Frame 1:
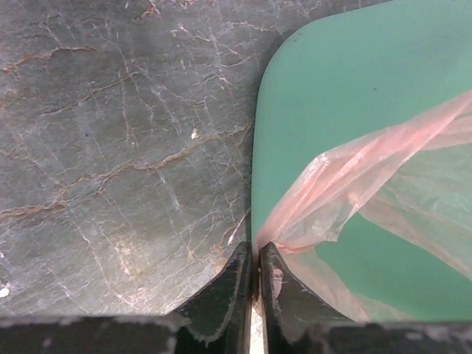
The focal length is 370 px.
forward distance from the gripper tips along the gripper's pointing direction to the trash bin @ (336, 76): 3 in
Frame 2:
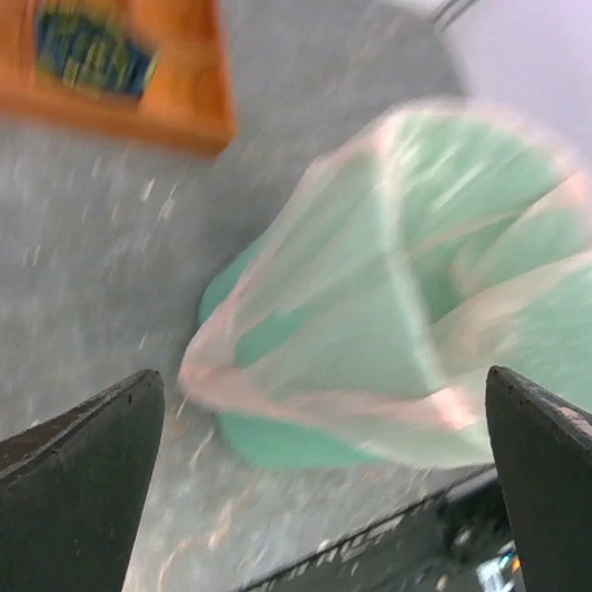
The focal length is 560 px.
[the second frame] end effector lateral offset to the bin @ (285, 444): left: 1 in
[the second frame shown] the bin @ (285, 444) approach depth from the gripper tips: 4 in
